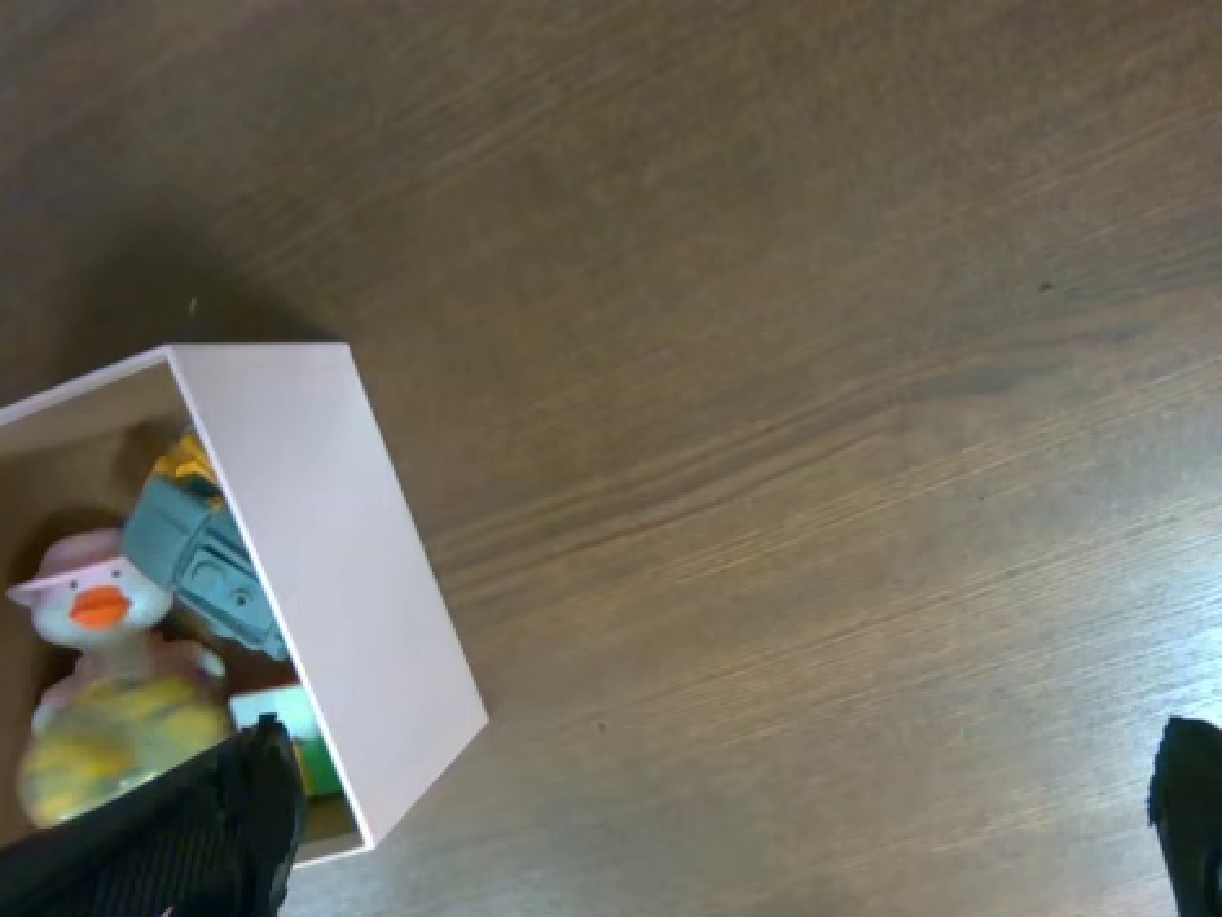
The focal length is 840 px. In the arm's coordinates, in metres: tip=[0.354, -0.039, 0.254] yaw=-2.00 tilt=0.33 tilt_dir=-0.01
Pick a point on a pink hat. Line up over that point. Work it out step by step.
Pink hat: pixel (84, 547)
Going straight down, the gripper lands at: (797, 469)
Gap right in the image: about -0.310 m
Gap up in the image: about -0.039 m
Image right, in the arm's axes = (cos(yaw), sin(yaw)) = (cos(-2.00), sin(-2.00)) = (-0.416, -0.909)
Image up, in the arm's axes = (-sin(yaw), cos(yaw)) = (0.909, -0.416)
Move = gap right * image right + gap up * image up = -0.310 * (-0.416, -0.909) + (-0.039) * (0.909, -0.416) = (0.094, 0.298) m
Goal = tip + move = (0.354, -0.039) + (0.094, 0.298) = (0.448, 0.259) m
Distance to move = sqrt(0.094^2 + 0.298^2) = 0.312 m
Lined up to begin with (within 0.02 m)? 0.312 >= 0.02, so no
